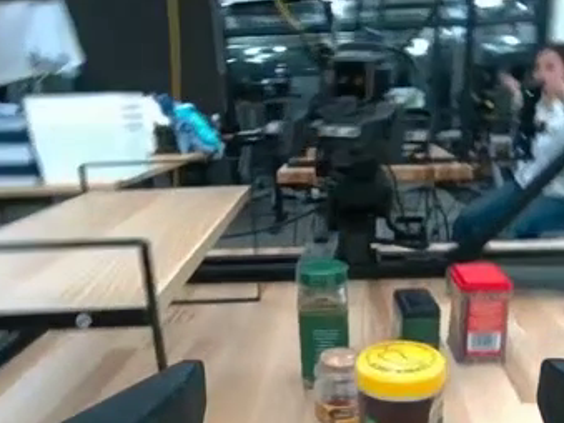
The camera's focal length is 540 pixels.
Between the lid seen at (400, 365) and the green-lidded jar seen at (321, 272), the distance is 17.9 cm.
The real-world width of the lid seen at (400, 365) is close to 4.6 cm.
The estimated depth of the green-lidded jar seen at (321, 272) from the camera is 45.0 cm.
